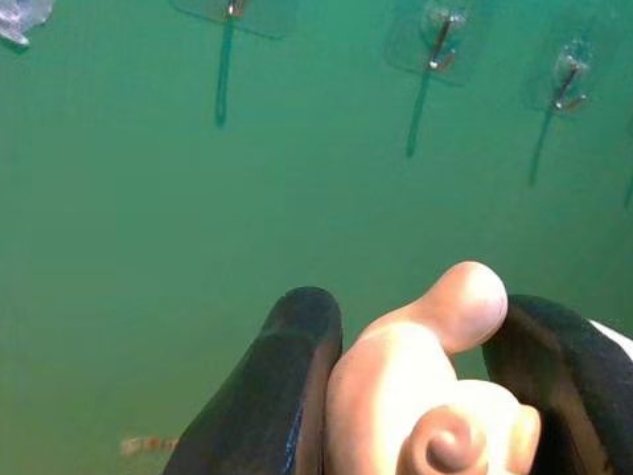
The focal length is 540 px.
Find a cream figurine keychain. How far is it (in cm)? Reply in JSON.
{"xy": [431, 420], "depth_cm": 6.9}
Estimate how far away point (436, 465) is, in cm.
6.6
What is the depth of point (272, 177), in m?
0.282
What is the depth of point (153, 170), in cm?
25.5
